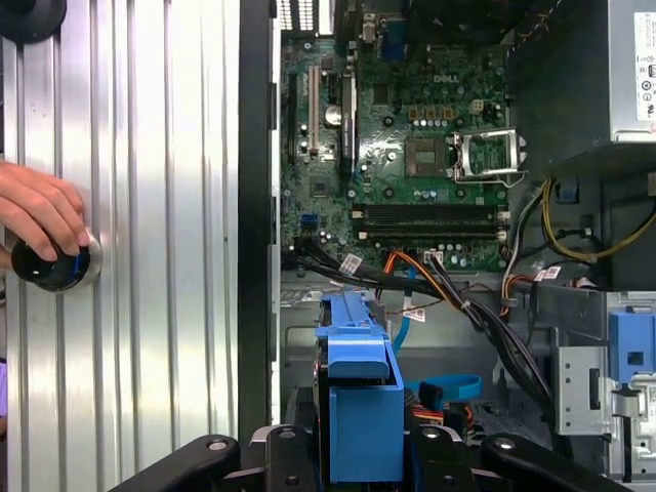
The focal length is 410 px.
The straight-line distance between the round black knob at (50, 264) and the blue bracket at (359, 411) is 0.379m.
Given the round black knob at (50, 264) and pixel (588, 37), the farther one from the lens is the round black knob at (50, 264).
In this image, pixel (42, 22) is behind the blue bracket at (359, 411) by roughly 0.315m.
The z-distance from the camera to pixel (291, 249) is 0.404m.
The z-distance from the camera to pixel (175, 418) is 0.432m.
